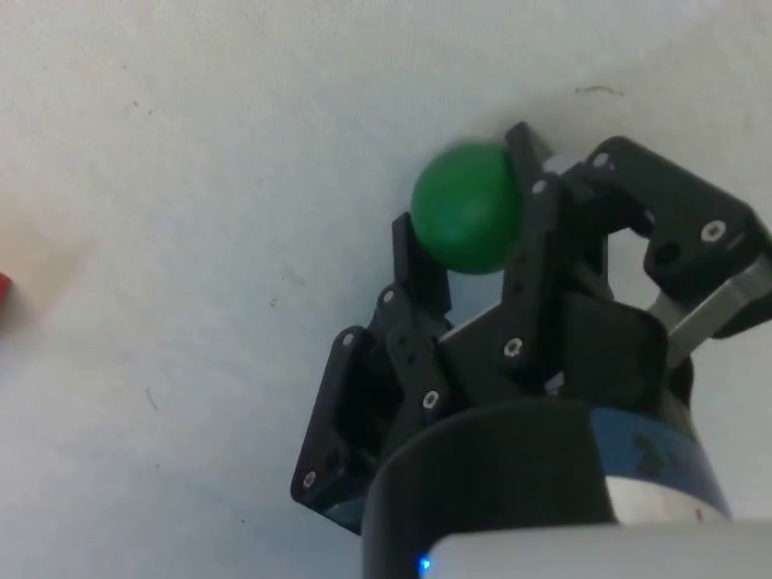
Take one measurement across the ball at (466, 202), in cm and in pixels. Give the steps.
Actual size ≈ 4.4 cm
Edges: (466, 142), (466, 273)
Size in the image = 273 − 142 = 131 px
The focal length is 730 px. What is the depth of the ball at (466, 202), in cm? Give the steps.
Distance = focal length × actual size ÷ size in the image = 730 × 4.4 ÷ 131 = 24.5 cm
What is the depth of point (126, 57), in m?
0.233
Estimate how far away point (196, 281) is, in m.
0.291
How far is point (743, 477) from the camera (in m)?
0.381
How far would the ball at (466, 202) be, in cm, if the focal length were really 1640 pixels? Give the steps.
Distance = focal length × actual size ÷ size in the image = 1640 × 4.4 ÷ 131 = 55.1 cm
